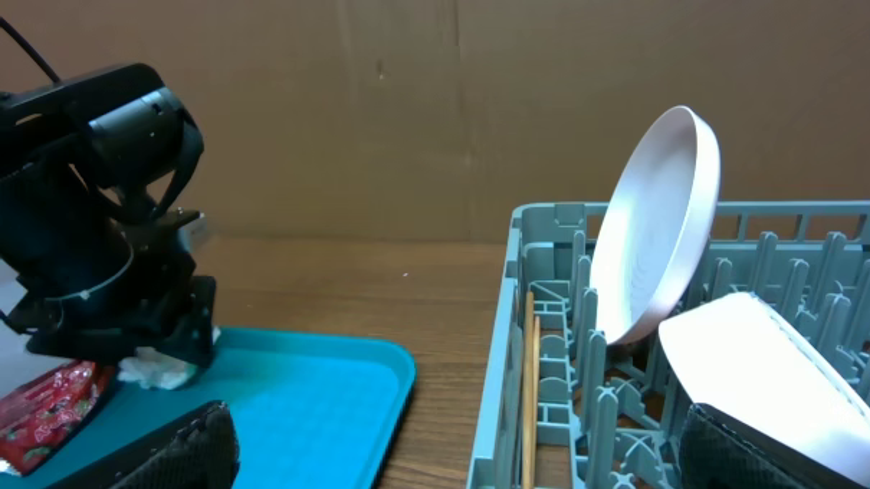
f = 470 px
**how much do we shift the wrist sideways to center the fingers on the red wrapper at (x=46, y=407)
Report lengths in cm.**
31.2 cm left.

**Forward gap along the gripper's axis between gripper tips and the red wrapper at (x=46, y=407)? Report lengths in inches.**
7.8 in.

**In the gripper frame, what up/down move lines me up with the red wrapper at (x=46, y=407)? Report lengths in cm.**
17.9 cm down.

